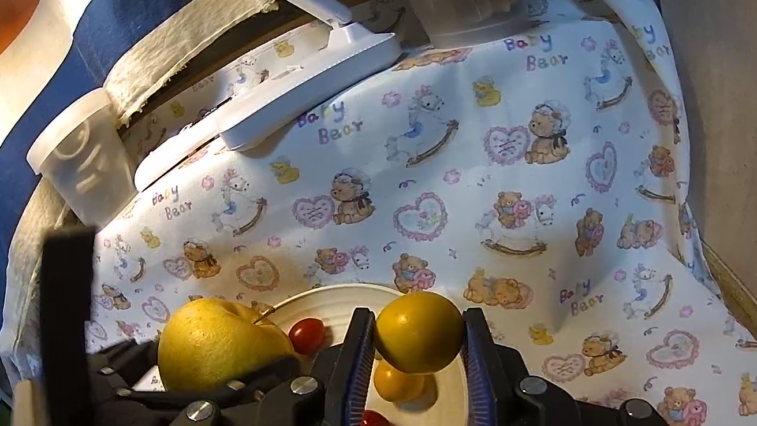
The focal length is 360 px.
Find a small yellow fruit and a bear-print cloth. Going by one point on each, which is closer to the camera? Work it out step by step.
Small yellow fruit: at (419, 330), depth ≈ 10.5 cm
Bear-print cloth: at (515, 177), depth ≈ 21.4 cm
Comparison: 10.5 < 21.4
Answer: small yellow fruit
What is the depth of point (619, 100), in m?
0.198
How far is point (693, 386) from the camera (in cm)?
13.6
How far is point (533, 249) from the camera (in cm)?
22.0
